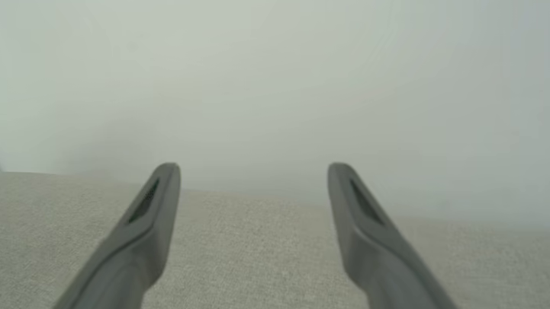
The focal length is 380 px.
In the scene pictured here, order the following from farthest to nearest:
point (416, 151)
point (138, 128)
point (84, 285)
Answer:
point (138, 128) → point (416, 151) → point (84, 285)

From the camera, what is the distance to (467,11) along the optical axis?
0.45 m

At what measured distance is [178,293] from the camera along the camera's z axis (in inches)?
12.11

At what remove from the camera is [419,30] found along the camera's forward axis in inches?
18.83

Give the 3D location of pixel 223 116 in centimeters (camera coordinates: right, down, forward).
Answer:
(-8.8, -6.4, 62.1)

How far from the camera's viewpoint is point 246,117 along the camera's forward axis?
0.61m

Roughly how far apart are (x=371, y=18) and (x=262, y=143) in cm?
25.2

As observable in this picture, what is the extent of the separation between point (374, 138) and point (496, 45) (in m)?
0.19

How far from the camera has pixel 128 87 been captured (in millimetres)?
655

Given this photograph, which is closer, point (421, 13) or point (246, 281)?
point (246, 281)

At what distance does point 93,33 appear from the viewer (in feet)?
2.05

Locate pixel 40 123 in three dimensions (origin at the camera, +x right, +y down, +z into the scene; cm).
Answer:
(-51.5, -6.8, 77.7)

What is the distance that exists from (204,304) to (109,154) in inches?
21.75

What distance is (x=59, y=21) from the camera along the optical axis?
638 mm

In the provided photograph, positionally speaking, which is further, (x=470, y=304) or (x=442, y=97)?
(x=442, y=97)

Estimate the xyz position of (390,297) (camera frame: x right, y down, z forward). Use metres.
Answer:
(0.022, 0.028, 0.073)

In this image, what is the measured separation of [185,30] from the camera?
57.3 centimetres

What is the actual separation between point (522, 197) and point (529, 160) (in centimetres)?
5.9

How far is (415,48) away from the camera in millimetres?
488

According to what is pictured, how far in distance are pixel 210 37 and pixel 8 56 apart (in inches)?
18.69

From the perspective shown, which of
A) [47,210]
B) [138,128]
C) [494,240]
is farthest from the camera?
[138,128]

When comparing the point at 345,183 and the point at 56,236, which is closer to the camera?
the point at 345,183

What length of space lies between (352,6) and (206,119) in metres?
0.29
